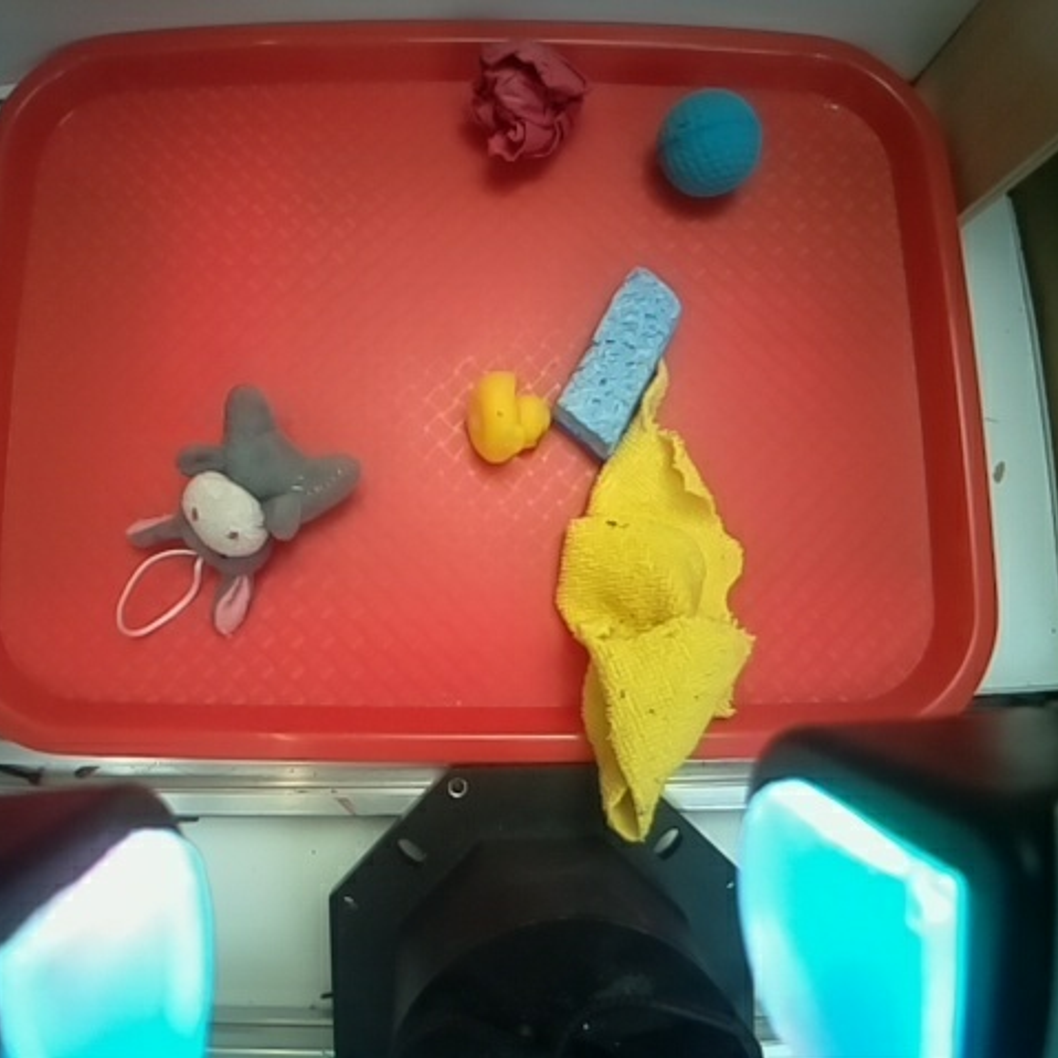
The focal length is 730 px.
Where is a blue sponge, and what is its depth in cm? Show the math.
Pixel: (617, 361)
Opposite edges: (576, 443), (664, 282)
Span in the image = sqrt((664 - 576)^2 + (443 - 282)^2) = 183 px
Actual span ≈ 6.9 cm
Depth = focal length * actual span / span in the image = 730 * 6.9 / 183 = 27.5 cm
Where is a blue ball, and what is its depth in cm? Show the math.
Pixel: (710, 142)
Opposite edges: (709, 89), (709, 197)
Span in the image = 197 - 89 = 108 px
Actual span ≈ 4.0 cm
Depth = focal length * actual span / span in the image = 730 * 4.0 / 108 = 27.0 cm
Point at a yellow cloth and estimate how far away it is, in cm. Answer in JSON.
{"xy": [654, 608], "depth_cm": 25.5}
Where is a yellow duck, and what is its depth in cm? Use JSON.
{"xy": [504, 418], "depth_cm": 26.3}
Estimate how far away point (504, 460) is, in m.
0.274
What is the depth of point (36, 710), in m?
0.267
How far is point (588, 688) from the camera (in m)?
0.262
